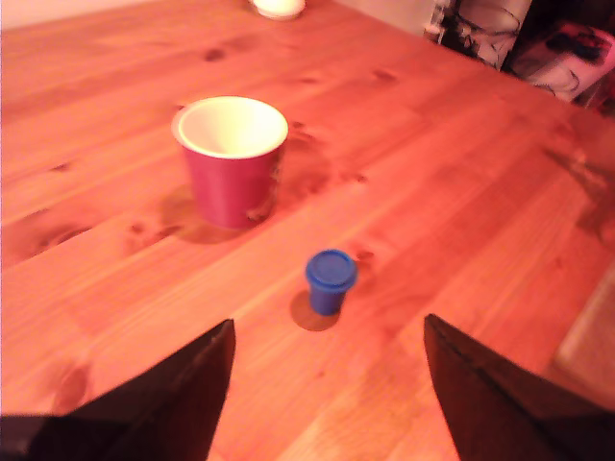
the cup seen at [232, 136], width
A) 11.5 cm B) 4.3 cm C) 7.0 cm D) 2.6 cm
C) 7.0 cm
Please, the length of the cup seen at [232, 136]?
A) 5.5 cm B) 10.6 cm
B) 10.6 cm
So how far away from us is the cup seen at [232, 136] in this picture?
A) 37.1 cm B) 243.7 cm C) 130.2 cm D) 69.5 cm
A) 37.1 cm
